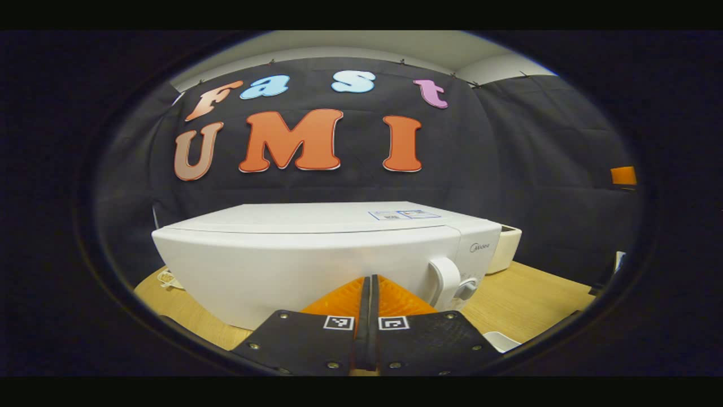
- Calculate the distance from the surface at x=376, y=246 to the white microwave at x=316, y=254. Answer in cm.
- They're about 4.6 cm apart.
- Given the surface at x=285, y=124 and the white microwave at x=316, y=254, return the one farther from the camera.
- That would be the surface at x=285, y=124.
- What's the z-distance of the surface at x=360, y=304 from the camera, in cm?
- Its depth is about 9.7 cm.
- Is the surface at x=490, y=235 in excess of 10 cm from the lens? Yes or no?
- yes
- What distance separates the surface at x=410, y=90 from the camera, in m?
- Roughly 0.631 m.
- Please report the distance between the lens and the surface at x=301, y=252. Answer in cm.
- I'd say 12.5 cm.
